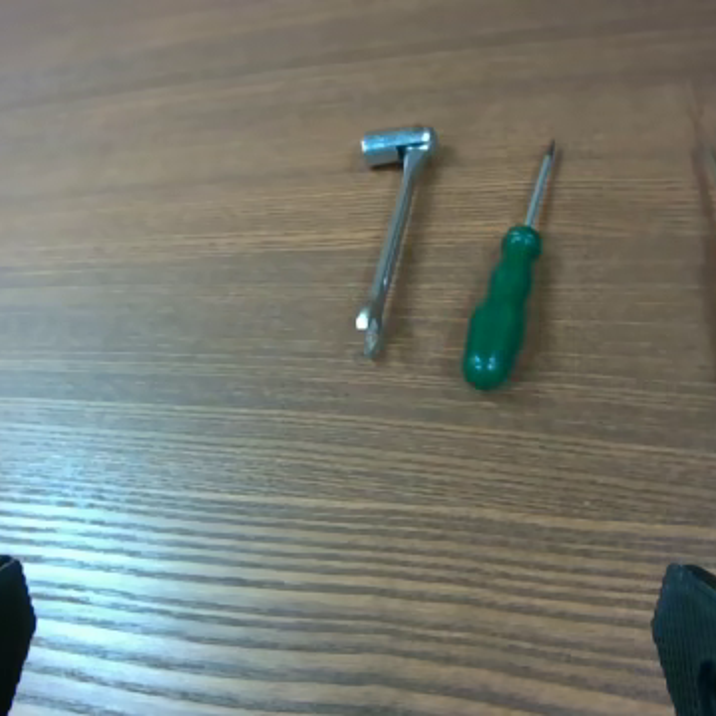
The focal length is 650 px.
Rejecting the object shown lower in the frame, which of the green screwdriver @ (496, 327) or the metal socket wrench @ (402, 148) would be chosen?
the metal socket wrench

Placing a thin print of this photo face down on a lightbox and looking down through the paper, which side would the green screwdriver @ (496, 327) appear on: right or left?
left

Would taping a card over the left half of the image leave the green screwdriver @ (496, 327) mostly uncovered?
yes

